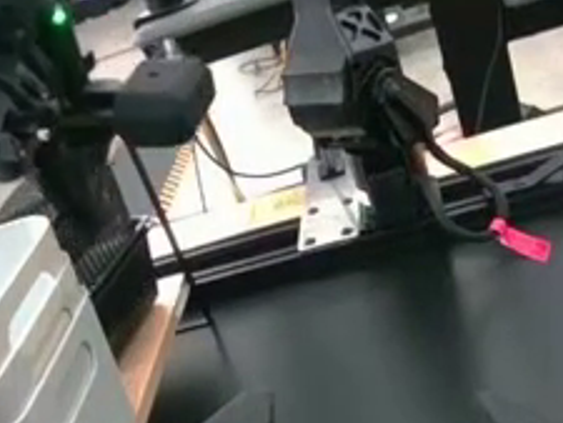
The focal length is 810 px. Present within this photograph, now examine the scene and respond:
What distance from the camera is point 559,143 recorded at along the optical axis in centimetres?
64.6

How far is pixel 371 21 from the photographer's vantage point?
1.904 feet

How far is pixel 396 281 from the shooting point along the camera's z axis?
578mm

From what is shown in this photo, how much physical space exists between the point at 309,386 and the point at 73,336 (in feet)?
0.546

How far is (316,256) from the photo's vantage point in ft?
2.051

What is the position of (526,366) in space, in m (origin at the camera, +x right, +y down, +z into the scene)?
(0.140, 0.089, 0.454)

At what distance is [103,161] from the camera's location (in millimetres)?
493

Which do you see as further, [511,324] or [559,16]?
[559,16]

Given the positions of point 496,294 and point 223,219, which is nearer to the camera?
point 496,294

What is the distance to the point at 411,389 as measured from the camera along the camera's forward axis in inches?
18.50

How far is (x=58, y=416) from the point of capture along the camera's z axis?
373 millimetres

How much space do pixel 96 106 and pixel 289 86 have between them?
17.1cm

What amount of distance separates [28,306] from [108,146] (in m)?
0.136

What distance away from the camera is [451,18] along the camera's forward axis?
930 mm

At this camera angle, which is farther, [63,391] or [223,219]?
[223,219]

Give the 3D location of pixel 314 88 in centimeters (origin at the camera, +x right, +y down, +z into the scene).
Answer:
(2.3, -8.3, 56.5)

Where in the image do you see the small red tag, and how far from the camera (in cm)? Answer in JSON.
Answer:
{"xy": [521, 241], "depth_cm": 56.1}

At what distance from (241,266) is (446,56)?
0.434m
